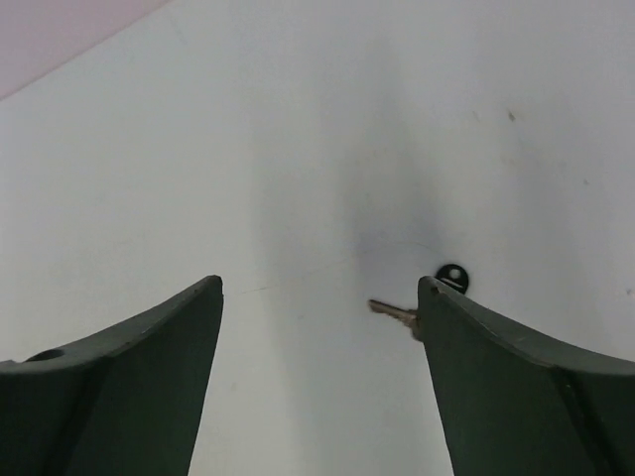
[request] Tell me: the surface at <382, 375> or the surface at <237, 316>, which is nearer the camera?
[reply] The surface at <382, 375>.
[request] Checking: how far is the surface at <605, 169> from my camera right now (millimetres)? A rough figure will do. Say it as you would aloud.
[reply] Two hundred twenty-three millimetres.
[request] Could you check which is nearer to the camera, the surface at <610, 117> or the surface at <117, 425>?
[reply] The surface at <117, 425>.
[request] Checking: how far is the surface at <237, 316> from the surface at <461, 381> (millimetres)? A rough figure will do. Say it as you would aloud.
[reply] Two hundred twenty-four millimetres.
